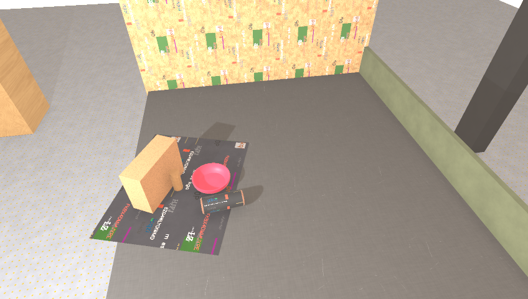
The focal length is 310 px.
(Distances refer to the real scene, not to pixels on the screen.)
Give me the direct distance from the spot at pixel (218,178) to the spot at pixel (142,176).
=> 10.7 inches
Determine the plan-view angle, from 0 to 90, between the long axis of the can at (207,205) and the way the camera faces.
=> 75 deg
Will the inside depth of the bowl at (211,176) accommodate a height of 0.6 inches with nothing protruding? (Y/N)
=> Y
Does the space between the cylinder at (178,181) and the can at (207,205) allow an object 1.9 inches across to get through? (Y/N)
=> Y
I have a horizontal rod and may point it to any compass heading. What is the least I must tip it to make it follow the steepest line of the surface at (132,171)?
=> 0 deg
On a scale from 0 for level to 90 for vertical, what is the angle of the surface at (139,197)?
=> 90 deg
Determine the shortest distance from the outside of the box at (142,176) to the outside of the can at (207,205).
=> 5.3 inches
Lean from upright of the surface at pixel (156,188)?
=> 0 deg
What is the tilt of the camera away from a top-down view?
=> 48 deg
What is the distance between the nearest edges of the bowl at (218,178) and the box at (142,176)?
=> 2.4 inches
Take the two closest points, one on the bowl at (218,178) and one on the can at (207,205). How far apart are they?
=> 0.7 inches
